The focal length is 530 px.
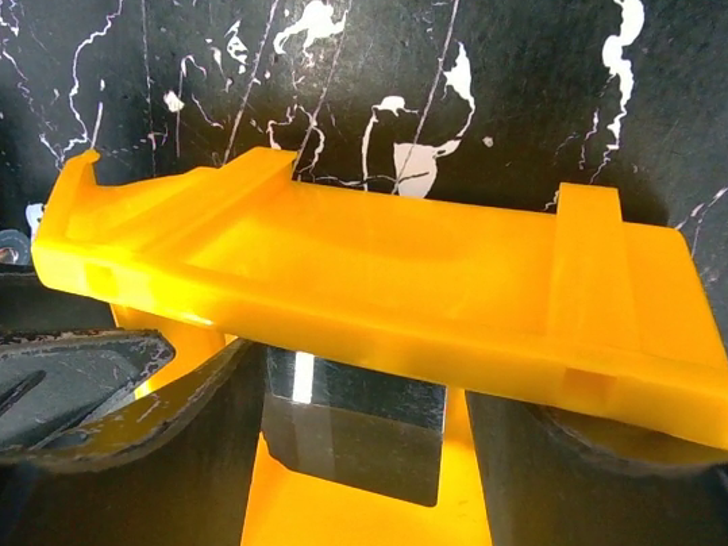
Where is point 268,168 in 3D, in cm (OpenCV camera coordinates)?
(-2.7, -3.0, 15.2)

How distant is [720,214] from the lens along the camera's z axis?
13.5 cm

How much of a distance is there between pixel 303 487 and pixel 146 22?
156mm

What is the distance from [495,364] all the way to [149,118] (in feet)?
0.475

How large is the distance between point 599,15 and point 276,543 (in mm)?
174

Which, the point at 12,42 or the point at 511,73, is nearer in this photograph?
the point at 511,73

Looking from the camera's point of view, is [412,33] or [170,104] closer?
[412,33]

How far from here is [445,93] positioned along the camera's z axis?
0.142 metres

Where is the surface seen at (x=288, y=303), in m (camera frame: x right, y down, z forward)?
(-0.013, 0.005, 0.092)

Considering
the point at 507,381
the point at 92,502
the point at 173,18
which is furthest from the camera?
the point at 173,18

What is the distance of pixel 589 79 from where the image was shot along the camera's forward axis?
13.0 centimetres

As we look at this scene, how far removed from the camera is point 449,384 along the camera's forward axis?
8.8cm

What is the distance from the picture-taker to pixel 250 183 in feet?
0.465

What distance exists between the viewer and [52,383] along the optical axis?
0.497 ft

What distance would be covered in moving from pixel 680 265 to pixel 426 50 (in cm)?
8.2

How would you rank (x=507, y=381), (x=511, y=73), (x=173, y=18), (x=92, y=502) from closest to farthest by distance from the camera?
(x=92, y=502) → (x=507, y=381) → (x=511, y=73) → (x=173, y=18)

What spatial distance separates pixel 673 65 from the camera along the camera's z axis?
12.3 centimetres

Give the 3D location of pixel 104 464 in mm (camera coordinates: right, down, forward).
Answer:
(-30, 22, 60)

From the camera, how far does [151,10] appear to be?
0.511ft

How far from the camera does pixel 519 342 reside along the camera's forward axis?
0.081 metres

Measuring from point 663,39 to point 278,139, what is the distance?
10.6 centimetres

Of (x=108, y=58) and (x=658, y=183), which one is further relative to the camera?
(x=108, y=58)

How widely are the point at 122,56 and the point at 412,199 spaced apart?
4.03 inches
